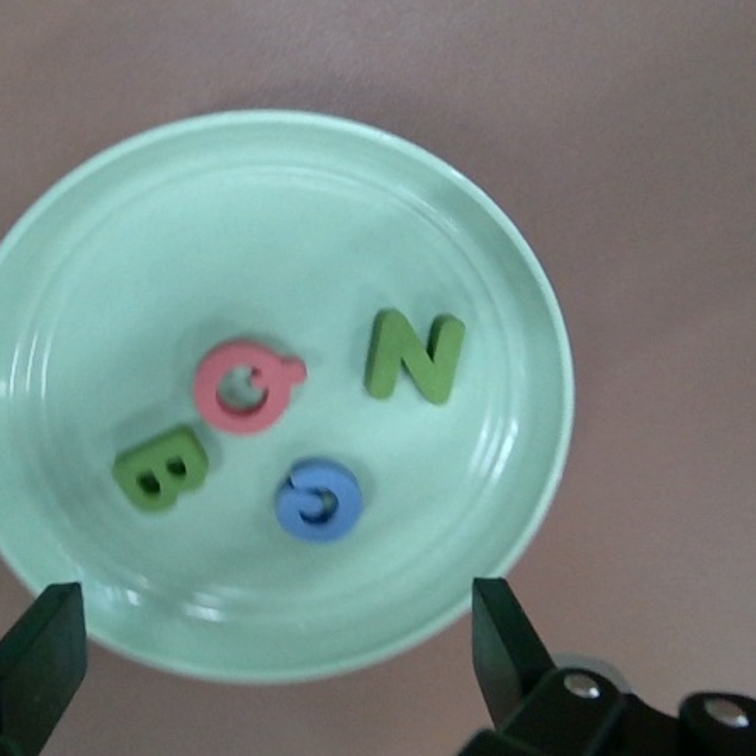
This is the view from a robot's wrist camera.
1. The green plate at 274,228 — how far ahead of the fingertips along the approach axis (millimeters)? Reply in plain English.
It's 61 millimetres.
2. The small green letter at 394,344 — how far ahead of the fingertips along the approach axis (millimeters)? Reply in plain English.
It's 67 millimetres.
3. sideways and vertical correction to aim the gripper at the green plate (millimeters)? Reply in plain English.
Slide 4 millimetres to the left and 93 millimetres up.
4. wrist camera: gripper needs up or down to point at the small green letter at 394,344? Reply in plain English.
Up, in its own frame.
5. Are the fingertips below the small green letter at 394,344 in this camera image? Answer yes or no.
Yes.
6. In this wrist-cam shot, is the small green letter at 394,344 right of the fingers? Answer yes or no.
Yes
